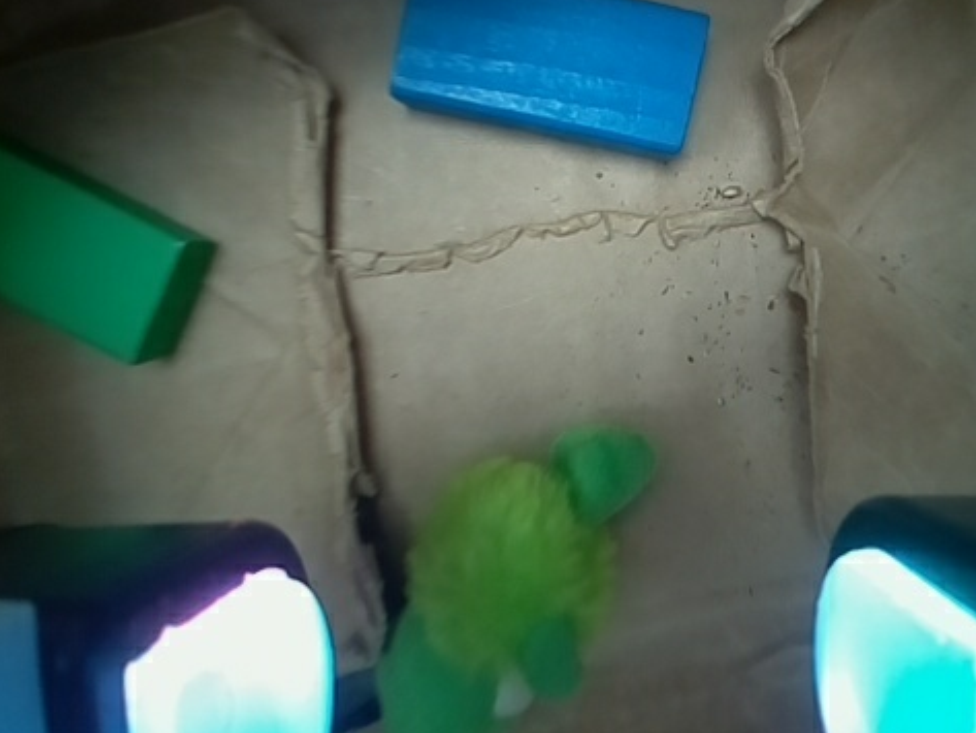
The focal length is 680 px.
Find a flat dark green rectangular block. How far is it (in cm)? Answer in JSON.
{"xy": [56, 244], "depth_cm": 14.0}
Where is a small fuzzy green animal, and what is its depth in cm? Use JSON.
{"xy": [510, 595], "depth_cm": 12.6}
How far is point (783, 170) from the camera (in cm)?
15.5
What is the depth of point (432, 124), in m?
0.155
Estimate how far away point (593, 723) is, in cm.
15.7
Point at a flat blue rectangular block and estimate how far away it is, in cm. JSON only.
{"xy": [551, 50], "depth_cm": 13.8}
